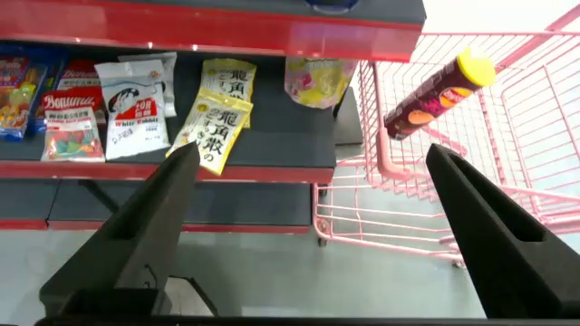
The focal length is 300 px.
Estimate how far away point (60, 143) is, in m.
0.638
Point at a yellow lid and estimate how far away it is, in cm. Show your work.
Position in the image: (476, 67)
Edges: (463, 50), (492, 84)
Span in the image = √((492 − 463)² + (84 − 50)²) = 45 px
Physical span ≈ 6.7 cm
Depth = focal length × physical span ÷ span in the image = 300 × 6.7 ÷ 45 = 44.7 cm
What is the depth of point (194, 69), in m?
0.752
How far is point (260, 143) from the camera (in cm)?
69.4
